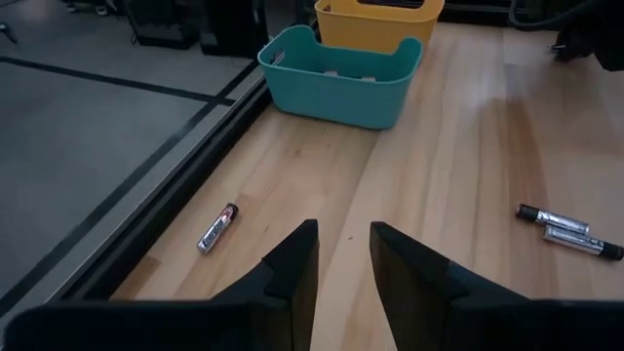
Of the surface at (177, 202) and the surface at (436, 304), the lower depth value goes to the surface at (436, 304).
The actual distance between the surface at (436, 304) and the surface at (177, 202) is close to 9 in.
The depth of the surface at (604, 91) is 13 in.
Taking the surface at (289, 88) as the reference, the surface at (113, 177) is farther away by 47 in.
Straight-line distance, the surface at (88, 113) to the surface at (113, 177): 27 in.
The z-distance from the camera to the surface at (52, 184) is 59 in.
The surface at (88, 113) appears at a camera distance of 75 in.
